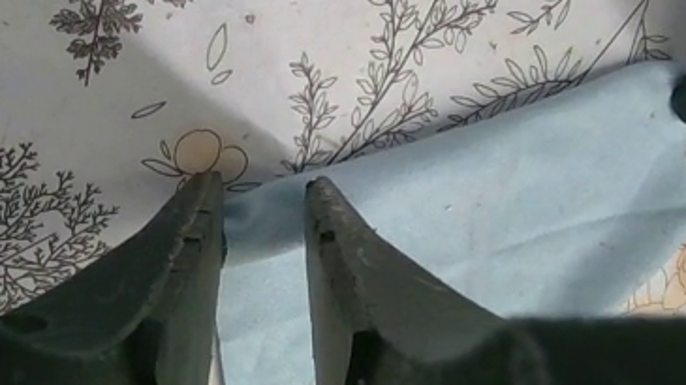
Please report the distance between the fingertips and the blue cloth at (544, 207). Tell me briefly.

Distance from the fingertips to the blue cloth: 8.2 centimetres.

